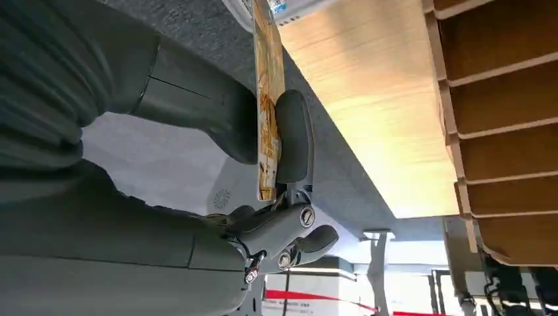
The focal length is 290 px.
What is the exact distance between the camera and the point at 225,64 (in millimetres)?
1273

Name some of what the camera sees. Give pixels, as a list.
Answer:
- card (267, 111)

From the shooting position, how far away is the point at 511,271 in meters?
1.544

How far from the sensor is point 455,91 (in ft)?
0.425

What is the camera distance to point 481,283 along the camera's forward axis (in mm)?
1909

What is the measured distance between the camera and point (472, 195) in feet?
0.486

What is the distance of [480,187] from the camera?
0.148 metres
